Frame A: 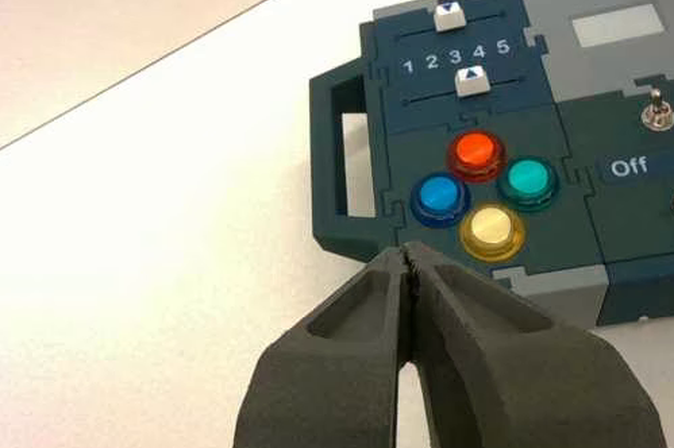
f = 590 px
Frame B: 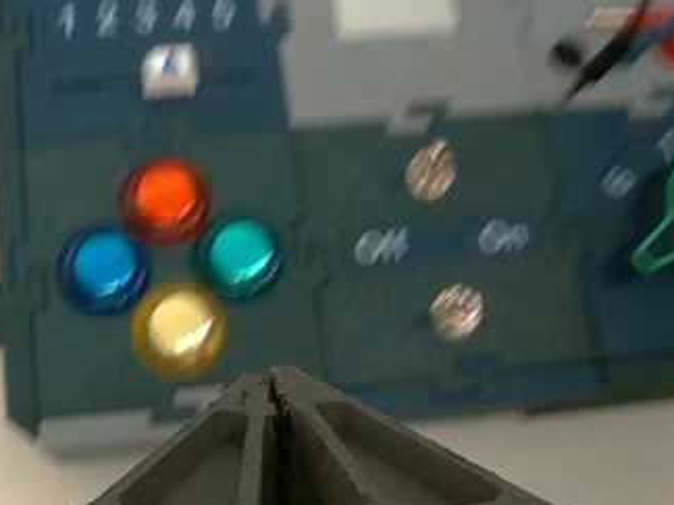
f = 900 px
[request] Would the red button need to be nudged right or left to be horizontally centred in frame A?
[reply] Left.
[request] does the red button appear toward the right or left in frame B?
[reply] Left.
